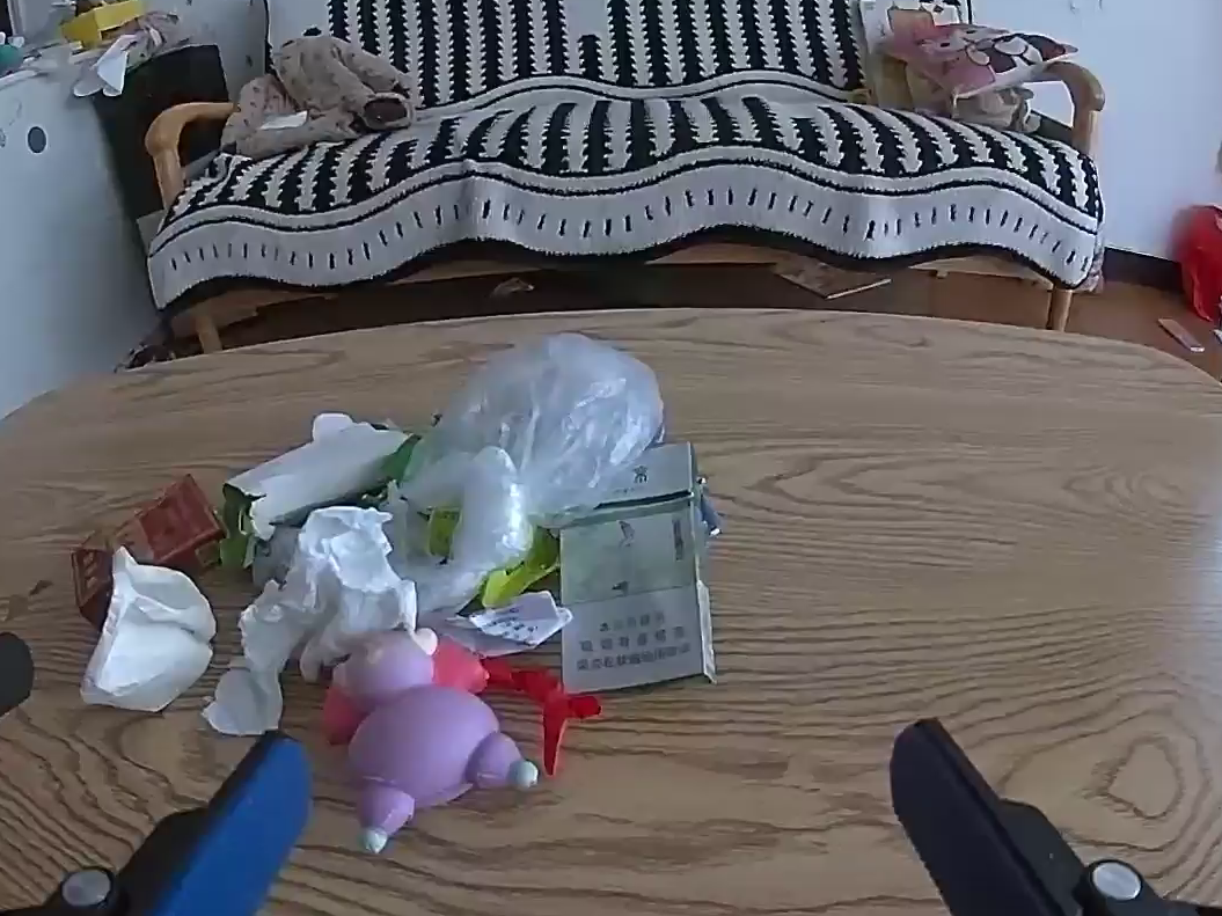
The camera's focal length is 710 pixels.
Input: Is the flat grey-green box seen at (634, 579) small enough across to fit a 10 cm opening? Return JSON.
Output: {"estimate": true}
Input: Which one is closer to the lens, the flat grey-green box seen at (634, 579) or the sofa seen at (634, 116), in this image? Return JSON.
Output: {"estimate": "flat grey-green box"}
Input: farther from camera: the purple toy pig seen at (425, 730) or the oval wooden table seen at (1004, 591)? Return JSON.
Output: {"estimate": "oval wooden table"}
